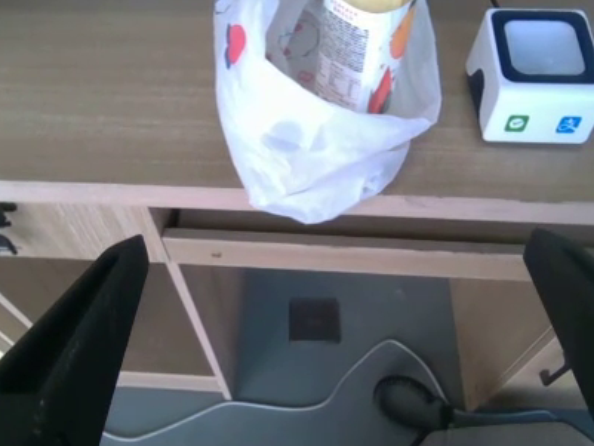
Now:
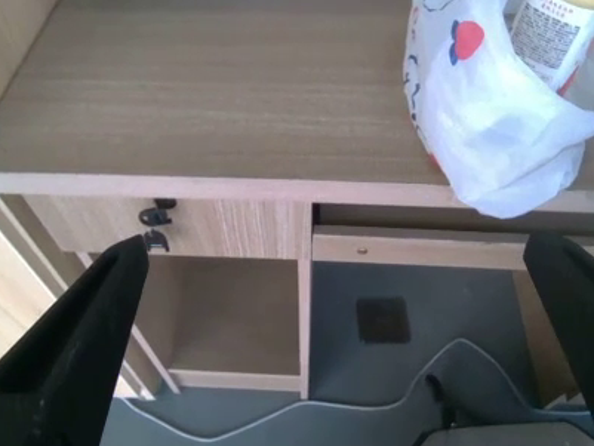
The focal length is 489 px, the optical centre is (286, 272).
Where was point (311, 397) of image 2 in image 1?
[235, 398]
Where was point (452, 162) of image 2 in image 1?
[241, 167]
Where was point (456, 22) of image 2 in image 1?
[229, 26]
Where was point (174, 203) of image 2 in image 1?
[14, 207]
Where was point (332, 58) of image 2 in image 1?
[184, 60]
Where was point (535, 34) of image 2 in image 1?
[335, 37]
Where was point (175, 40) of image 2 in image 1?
[33, 42]
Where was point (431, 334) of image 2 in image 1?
[361, 335]
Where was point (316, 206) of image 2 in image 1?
[167, 209]
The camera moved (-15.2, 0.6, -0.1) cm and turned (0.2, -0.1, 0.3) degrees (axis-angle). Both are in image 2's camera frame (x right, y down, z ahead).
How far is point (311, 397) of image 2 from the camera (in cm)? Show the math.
Same point in image 1: (235, 398)
Lens distortion: small
Corrected for the turn = (235, 398) rotated by (-0.2, 0.1, -0.3) degrees = (236, 400)
Parallax in x = 236 − 311 = -75 px
Pixels from centre = 236 − 286 = -50 px
Depth = (focal length × move right − pixels from centre × move ahead) / parallax = (489 × (-15.2) − (-50) × (-0.1)) / (-75) = (-7432.8 − 5) / (-75) = -7437.8 / (-75) = 99.2 cm
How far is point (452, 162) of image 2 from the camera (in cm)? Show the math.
Same point in image 1: (241, 167)
Lens distortion: small
Corrected for the turn = (241, 167) rotated by (-0.2, 0.1, -0.3) degrees = (241, 169)
Parallax in x = 241 − 452 = -211 px
Pixels from centre = 241 − 286 = -45 px
Depth = (focal length × move right − pixels from centre × move ahead) / parallax = (489 × (-15.2) − (-45) × (-0.1)) / (-211) = (-7432.8 − 4.5) / (-211) = -7437.3 / (-211) = 35.2 cm
